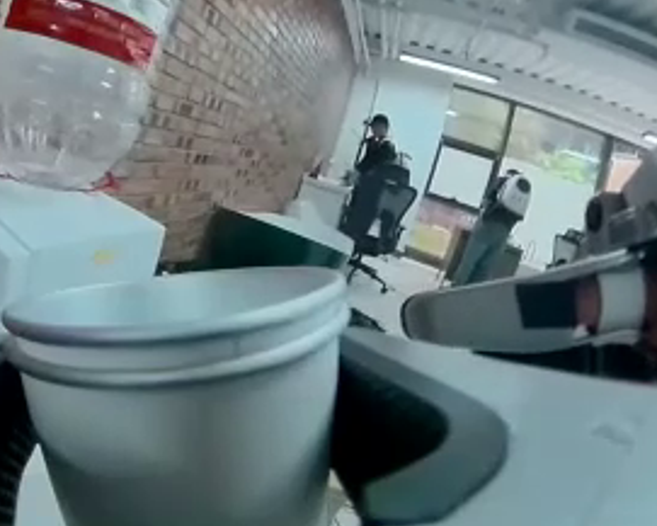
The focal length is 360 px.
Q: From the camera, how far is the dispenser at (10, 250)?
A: Roughly 0.27m.
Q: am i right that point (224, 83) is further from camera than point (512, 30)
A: No.
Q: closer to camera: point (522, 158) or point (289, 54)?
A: Point (289, 54).
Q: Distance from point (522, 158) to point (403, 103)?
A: Roughly 1.83m.
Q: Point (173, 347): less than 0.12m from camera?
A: Yes.
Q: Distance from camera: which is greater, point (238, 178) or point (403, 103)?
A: Point (403, 103).
